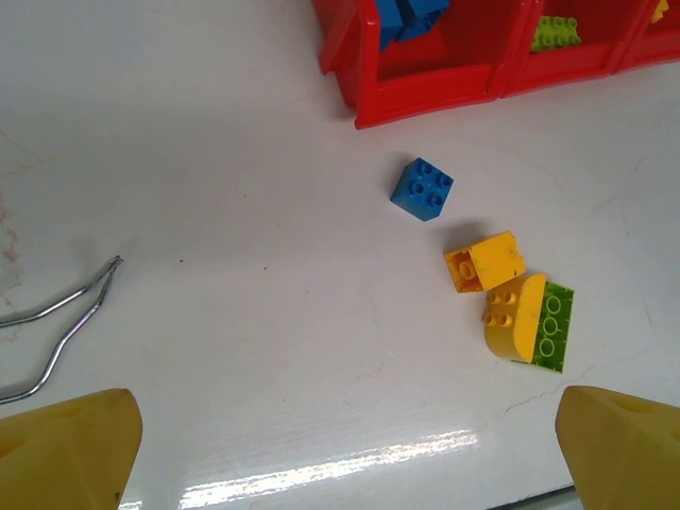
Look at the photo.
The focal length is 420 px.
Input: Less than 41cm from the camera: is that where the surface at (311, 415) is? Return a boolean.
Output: true
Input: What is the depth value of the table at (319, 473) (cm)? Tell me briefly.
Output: From where the picture was taken, the table at (319, 473) is about 26.0cm away.
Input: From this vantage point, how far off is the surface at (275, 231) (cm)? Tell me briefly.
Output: The surface at (275, 231) sits 27.0cm from the camera.
